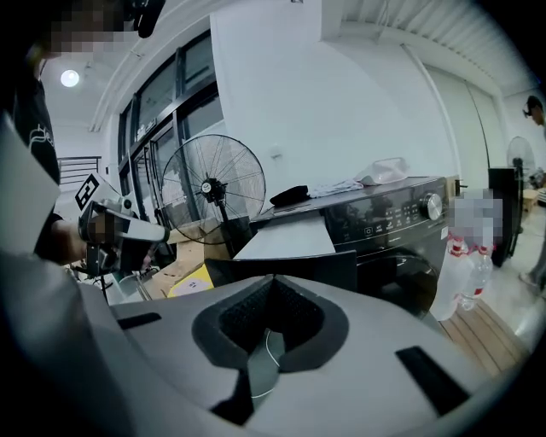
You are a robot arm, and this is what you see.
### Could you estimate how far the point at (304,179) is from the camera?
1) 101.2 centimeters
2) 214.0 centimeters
1)

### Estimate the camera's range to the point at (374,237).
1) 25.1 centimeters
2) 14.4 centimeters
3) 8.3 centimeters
1)

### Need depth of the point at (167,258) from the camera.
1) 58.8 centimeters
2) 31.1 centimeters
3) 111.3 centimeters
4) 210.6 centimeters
4)

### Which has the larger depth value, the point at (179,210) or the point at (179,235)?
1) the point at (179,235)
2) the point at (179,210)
2)

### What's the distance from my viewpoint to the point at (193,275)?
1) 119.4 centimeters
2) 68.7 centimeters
2)

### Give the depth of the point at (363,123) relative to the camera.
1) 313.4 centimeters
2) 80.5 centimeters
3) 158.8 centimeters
2)

